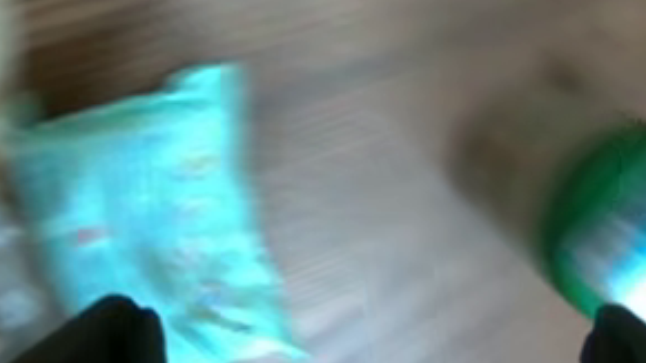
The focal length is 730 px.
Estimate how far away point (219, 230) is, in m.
0.244
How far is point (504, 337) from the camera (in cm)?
31.6
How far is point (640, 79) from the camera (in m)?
0.306
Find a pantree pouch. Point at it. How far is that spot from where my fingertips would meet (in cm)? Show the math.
Where the fingertips would meet: pixel (357, 336), depth ≈ 9.5 cm
Pantree pouch: pixel (132, 185), depth ≈ 22.2 cm
Ahead = object depth - fingertip depth = 22.2 - 9.5 = 12.7 cm
Right of the fingertips ≈ -7.0 cm
Down from the fingertips ≈ -0.1 cm
Distance = √(ahead² + right² + down²) = √(12.7² + (-7.0)² + (-0.1)²) = 14.5 cm
